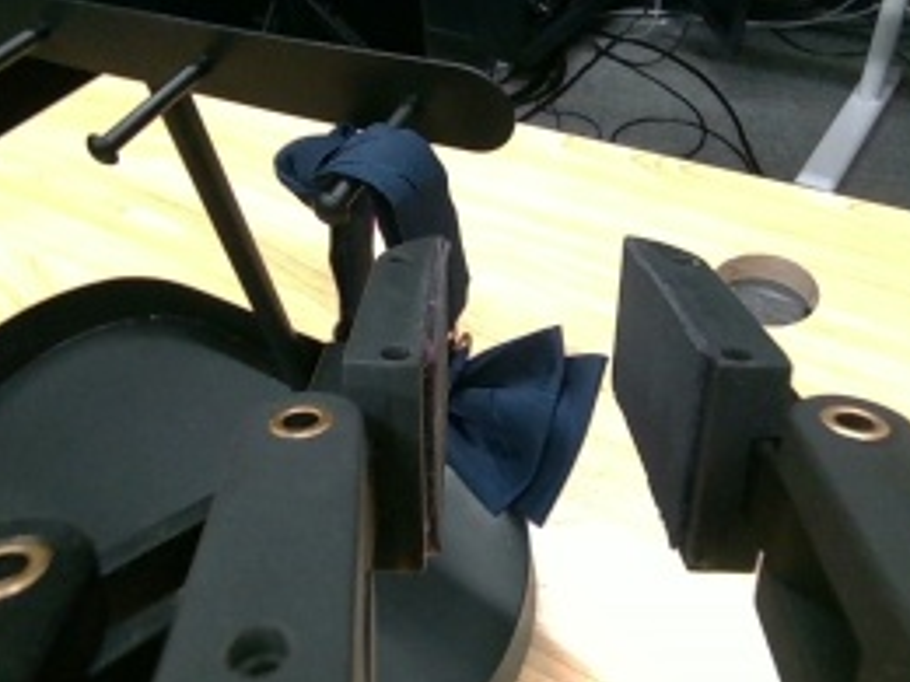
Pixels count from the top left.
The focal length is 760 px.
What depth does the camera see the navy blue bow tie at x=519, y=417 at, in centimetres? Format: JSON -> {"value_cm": 20.9}
